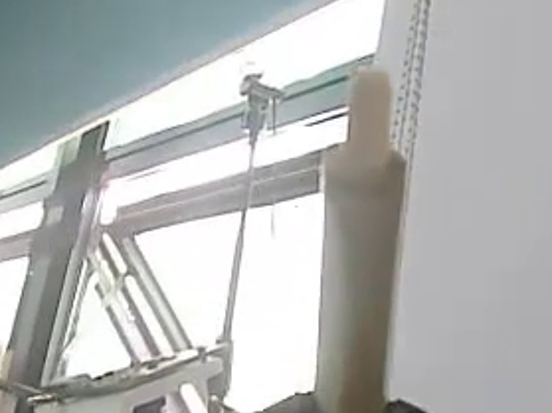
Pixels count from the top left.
is the camera less than 5.7 centimeters away from the pen seen at (355, 259)
A) No B) Yes
Answer:
A)
is the camera less than 170 centimeters away from point (307, 113)
A) Yes B) No
Answer:
A)
is the camera less than 400 centimeters away from point (24, 42)
A) Yes B) No
Answer:
A)
